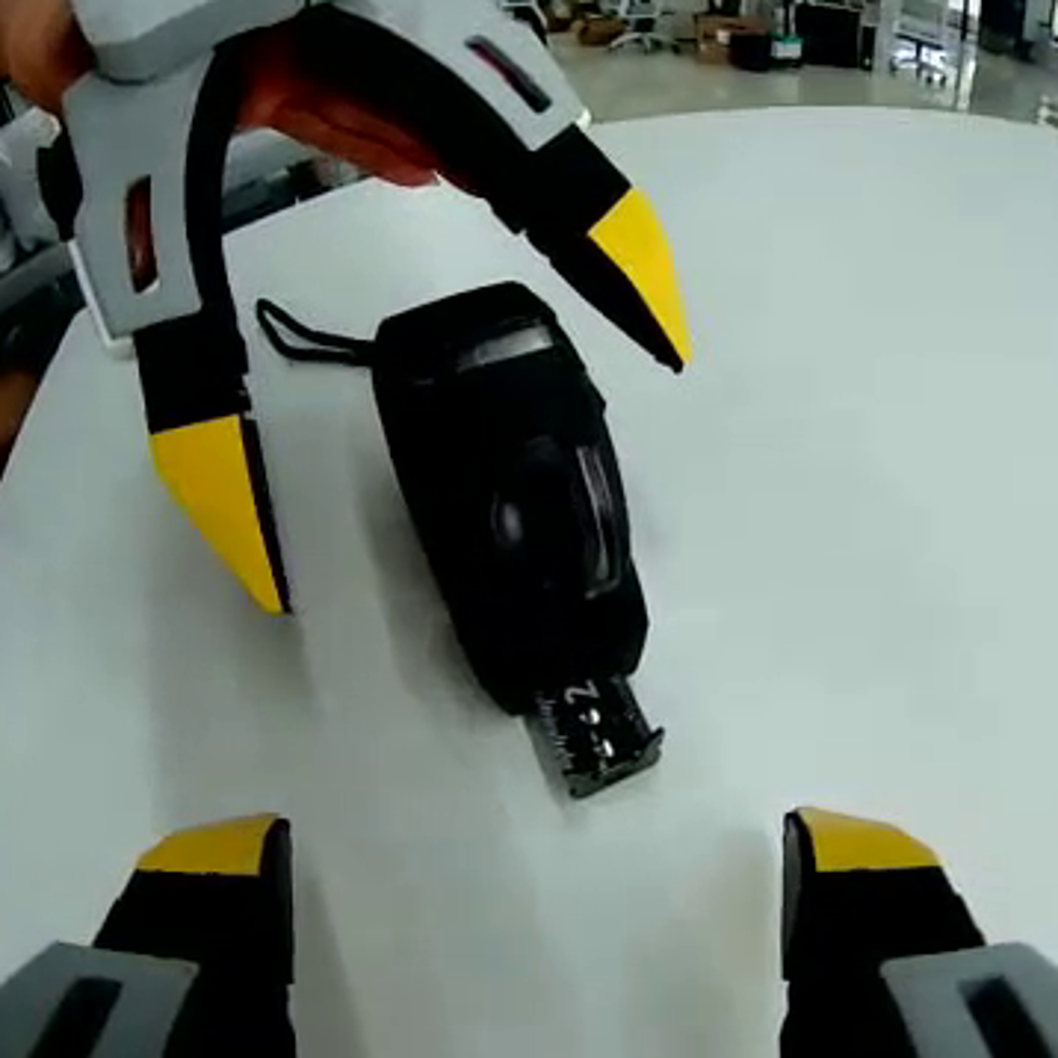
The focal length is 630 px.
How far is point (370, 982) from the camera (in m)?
0.119
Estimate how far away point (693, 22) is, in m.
3.491
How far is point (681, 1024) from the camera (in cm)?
10.7
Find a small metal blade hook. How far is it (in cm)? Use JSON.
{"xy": [592, 737], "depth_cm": 14.1}
